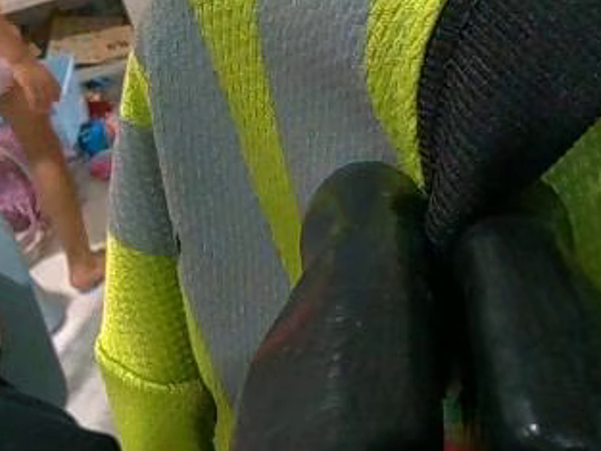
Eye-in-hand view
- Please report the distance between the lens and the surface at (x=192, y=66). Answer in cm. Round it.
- Around 13 centimetres.
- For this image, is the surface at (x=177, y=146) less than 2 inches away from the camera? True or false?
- False.
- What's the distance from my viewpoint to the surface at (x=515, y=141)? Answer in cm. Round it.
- Around 8 centimetres.
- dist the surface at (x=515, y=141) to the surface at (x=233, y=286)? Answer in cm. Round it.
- Around 7 centimetres.
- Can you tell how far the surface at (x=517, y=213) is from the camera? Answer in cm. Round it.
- Around 8 centimetres.
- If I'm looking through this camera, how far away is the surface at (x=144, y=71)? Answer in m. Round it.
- Around 0.13 metres.
